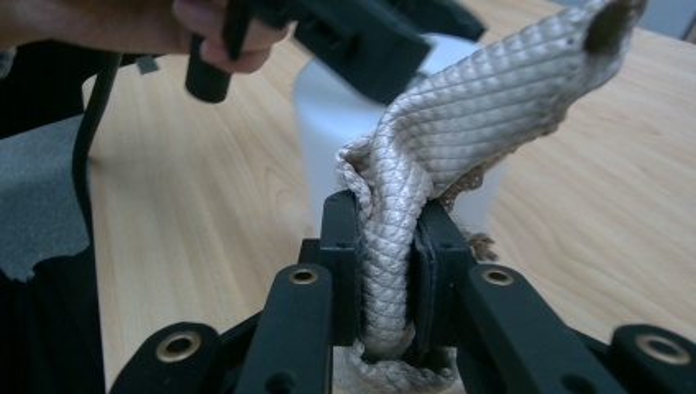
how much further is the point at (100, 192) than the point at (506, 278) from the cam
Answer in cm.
Approximately 20 centimetres.
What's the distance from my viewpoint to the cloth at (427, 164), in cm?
Approximately 9 centimetres.
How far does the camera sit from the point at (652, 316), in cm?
Approximately 18 centimetres.
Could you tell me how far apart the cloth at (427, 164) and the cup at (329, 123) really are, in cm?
Approximately 3 centimetres.
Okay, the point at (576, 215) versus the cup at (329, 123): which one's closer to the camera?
The cup at (329, 123).
